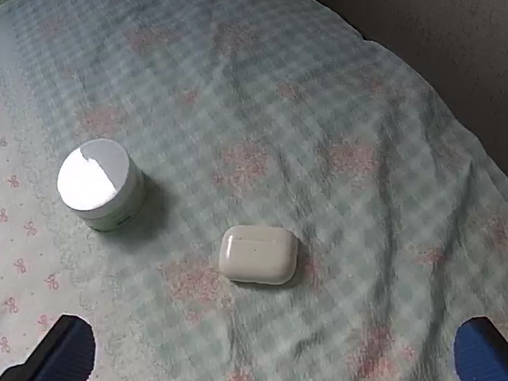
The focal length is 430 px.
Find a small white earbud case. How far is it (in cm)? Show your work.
Position in the image: (259, 254)
Edge pixels: (220, 251), (296, 257)
Apparent size = sqrt((296 - 220)^2 + (257 - 251)^2) = 76 px
True size: about 5.8 cm
Distance from the camera = focal length * true size / apparent size = 430 * 5.8 / 76 = 32.8 cm
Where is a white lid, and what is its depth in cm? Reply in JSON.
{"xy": [101, 185], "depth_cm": 32.4}
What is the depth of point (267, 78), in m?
0.410
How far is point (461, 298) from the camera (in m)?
0.300
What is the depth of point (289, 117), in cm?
38.3
